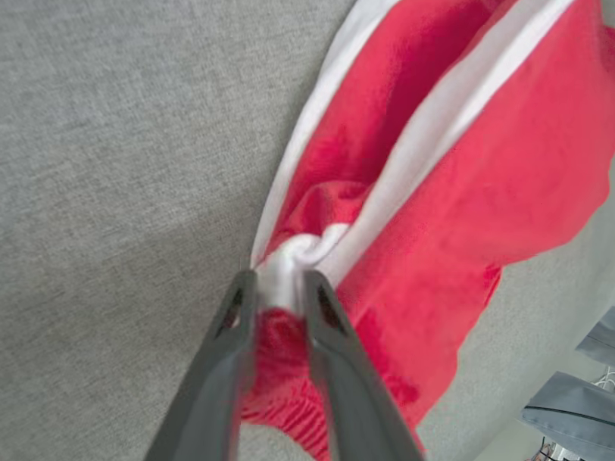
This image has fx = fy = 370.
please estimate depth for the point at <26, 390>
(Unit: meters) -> 0.118m
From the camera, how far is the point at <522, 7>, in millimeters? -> 160mm
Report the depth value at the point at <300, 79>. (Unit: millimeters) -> 158mm
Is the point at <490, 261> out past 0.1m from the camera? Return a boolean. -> true
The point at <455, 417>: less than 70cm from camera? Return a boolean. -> true
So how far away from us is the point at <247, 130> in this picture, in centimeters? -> 14.7cm
